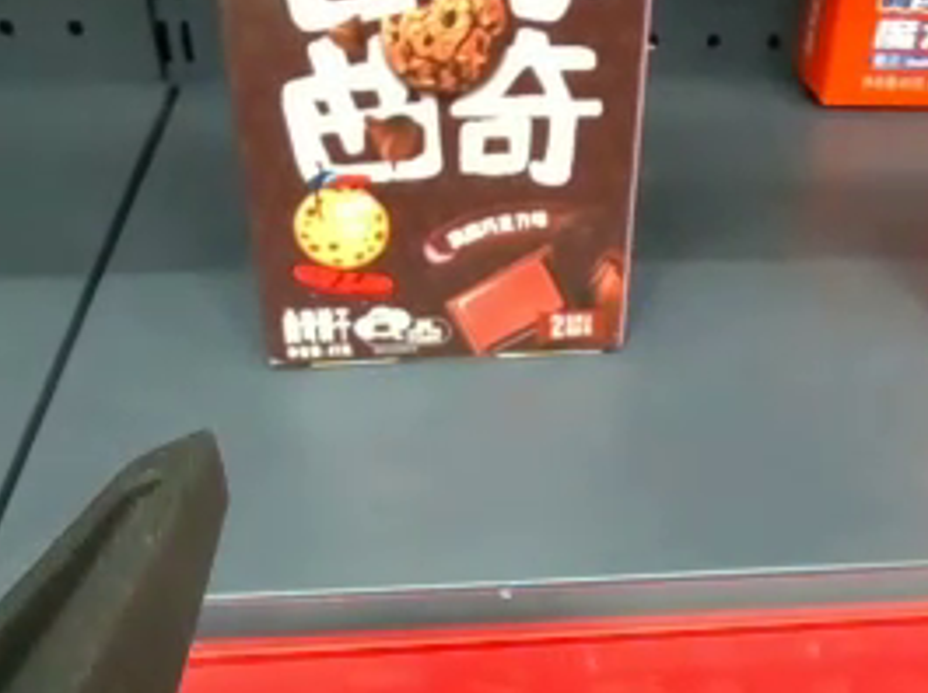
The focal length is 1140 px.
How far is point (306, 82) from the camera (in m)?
0.260
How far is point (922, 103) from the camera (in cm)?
45.1
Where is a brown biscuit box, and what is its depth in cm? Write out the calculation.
Position in the image: (435, 1)
Edges: (239, 124), (639, 124)
Size in the image = 639 - 239 = 400 px
Physical size ≈ 9.4 cm
Depth = focal length × physical size / size in the image = 1140 × 9.4 / 400 = 26.8 cm
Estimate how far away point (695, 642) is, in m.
0.237
